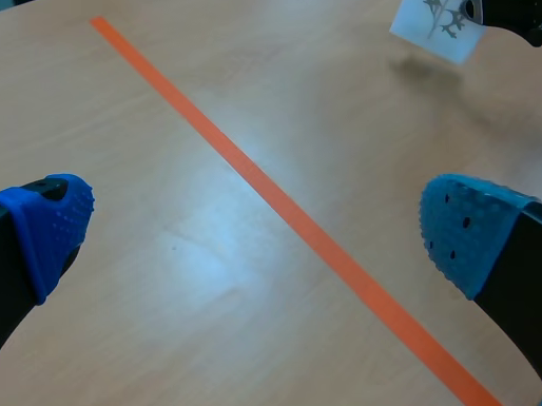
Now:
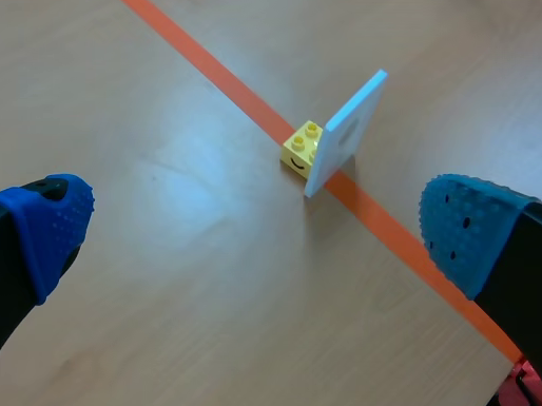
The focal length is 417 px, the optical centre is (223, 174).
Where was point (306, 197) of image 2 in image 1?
[311, 274]
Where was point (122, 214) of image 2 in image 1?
[145, 280]
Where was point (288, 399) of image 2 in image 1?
out of view
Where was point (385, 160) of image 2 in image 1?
[385, 241]
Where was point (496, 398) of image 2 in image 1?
out of view
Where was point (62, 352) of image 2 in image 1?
out of view
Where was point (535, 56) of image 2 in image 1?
[529, 148]
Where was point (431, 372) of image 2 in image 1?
out of view
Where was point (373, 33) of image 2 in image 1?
[378, 123]
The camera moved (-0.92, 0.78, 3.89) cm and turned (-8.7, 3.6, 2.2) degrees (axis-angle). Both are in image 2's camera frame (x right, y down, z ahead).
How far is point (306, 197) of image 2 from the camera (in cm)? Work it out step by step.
In image 1: (311, 274)
Lens distortion: small
Corrected for the turn = (311, 274) rotated by (8.7, -3.6, -2.2) degrees = (285, 205)
Shift in x = 285 − 306 = -21 px
Pixels from centre = 285 − 223 = 62 px
Depth = (focal length × move right − pixels from centre × move ahead) ÷ shift = (417 × (-0.92) − 62 × 3.89) ÷ (-21) = (-383.64 − 241.18) ÷ (-21) = -624.82 ÷ (-21) = 29.8 cm
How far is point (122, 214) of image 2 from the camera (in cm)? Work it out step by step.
In image 1: (145, 280)
Lens distortion: small
Corrected for the turn = (145, 280) rotated by (8.7, -3.6, -2.2) degrees = (123, 219)
Shift in y = 219 − 214 = 5 px, too small to triangulate
Depth ≈ 28.1 cm
